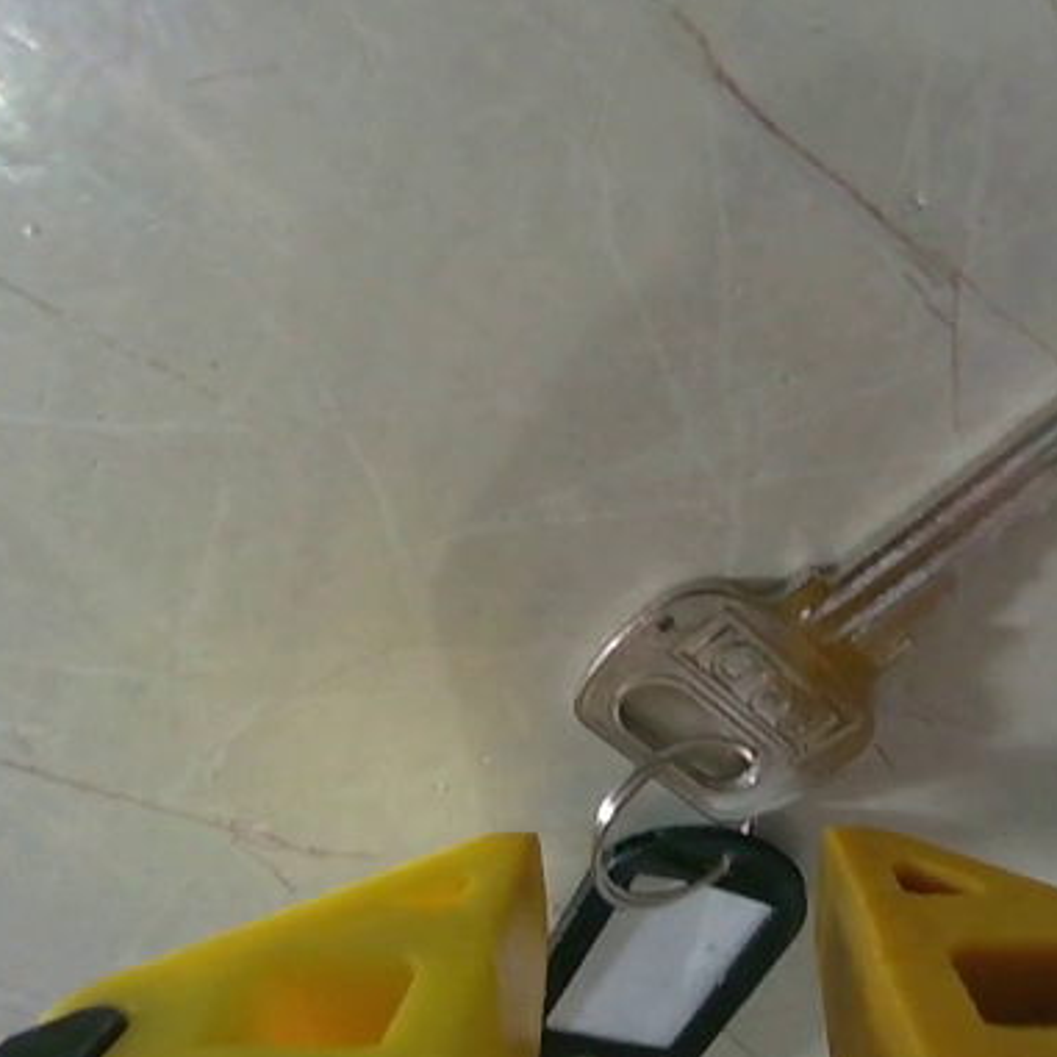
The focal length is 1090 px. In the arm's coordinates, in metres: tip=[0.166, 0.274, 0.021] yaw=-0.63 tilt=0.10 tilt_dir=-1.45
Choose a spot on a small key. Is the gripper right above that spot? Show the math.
Small key: pixel (750, 664)
Spot straight below the gripper: (670, 804)
Gap right in the image ≈ 0.006 m
Gap up in the image ≈ 0.017 m
Image right, in the arm's axes = (cos(yaw), sin(yaw)) = (cos(-0.63), sin(-0.63)) = (0.808, -0.589)
Image up, in the arm's axes = (-sin(yaw), cos(yaw)) = (0.589, 0.808)
Move = gap right × image right + gap up × image up = 0.006 × (0.808, -0.589) + 0.017 × (0.589, 0.808) = (0.015, 0.010) m
Target = tip + move = (0.166, 0.274) + (0.015, 0.010) = (0.181, 0.284) m
Distance to move = √(0.015² + 0.010²) = 0.018 m
Lined up (within 0.02 m)? 0.018 < 0.02, so yes
